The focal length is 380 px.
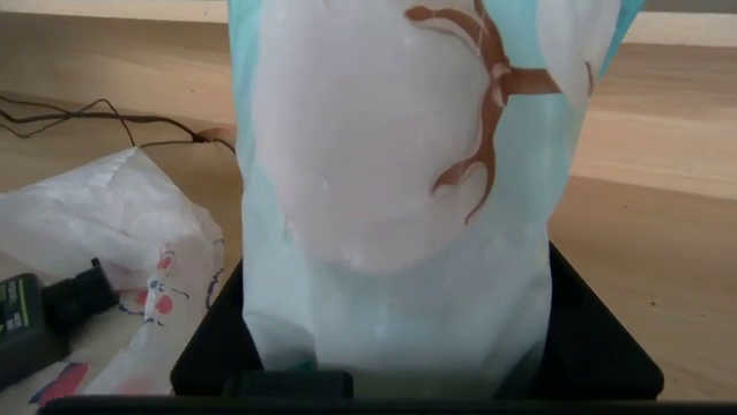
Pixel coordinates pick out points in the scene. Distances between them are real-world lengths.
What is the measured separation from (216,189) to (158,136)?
0.146m

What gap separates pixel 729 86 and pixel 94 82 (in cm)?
69.2

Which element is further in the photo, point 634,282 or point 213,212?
point 213,212

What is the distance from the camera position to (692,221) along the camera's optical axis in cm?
30.1

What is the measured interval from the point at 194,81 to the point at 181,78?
0.74 inches

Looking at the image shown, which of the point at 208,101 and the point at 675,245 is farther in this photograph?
the point at 208,101

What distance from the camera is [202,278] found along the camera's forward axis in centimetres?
25.1

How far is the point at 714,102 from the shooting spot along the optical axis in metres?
0.281

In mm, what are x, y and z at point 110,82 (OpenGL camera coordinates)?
(-350, 170, -507)

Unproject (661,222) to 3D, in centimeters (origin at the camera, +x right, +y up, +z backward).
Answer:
(23.5, -1.2, -30.0)

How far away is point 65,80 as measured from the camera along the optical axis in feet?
1.770

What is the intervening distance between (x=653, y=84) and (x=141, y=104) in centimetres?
57.5

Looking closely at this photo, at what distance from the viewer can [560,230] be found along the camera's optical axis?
11.73 inches

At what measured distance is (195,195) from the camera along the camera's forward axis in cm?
37.1

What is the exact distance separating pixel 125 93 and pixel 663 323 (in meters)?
0.627

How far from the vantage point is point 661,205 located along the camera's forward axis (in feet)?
1.041

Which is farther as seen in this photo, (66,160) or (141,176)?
(66,160)

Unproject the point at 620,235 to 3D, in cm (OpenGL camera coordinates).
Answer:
(19.5, -2.2, -29.0)

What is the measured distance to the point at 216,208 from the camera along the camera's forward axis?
354 millimetres

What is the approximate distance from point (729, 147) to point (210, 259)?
16.07 inches

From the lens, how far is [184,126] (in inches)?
18.67
